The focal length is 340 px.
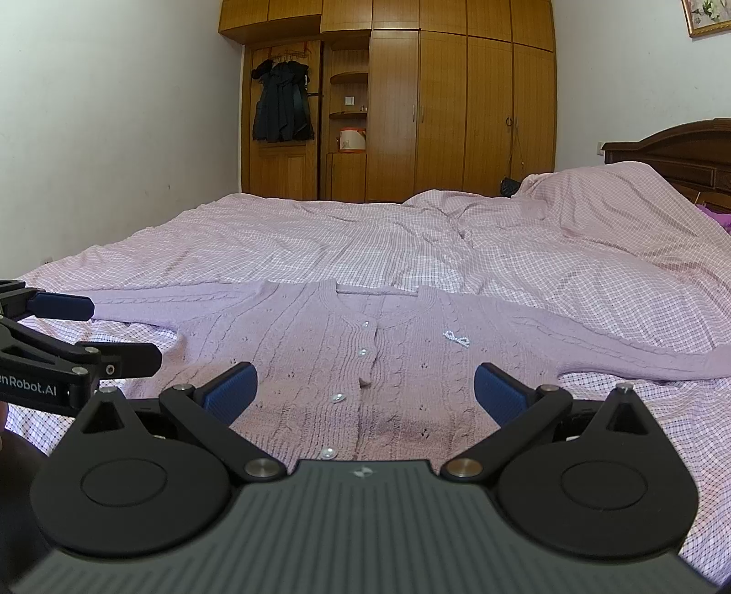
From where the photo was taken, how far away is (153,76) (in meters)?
1.98

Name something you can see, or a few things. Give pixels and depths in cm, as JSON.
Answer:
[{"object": "dark coat", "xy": [281, 103], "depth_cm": 319.7}, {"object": "wooden wardrobe", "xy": [462, 101], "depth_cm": 263.6}, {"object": "tiny bow", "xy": [456, 338], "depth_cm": 44.6}]

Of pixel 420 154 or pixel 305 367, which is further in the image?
pixel 420 154

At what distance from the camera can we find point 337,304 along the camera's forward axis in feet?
1.78

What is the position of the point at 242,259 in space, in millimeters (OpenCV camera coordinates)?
(-277, -59, 741)

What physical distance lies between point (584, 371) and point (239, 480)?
0.45m

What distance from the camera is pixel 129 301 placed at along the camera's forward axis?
49.9 centimetres

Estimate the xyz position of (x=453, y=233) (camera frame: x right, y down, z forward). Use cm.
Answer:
(29.0, -16.6, 106.0)

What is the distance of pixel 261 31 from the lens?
2839 millimetres

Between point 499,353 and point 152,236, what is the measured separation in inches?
41.53

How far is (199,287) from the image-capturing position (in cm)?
57.6

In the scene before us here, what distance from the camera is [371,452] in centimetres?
24.7

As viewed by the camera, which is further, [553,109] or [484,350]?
[553,109]

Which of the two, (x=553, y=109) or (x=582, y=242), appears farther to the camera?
(x=553, y=109)

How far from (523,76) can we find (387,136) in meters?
1.47

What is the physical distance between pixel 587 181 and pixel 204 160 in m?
3.26

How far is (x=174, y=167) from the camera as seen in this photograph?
2555 millimetres

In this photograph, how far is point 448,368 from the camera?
15.36 inches
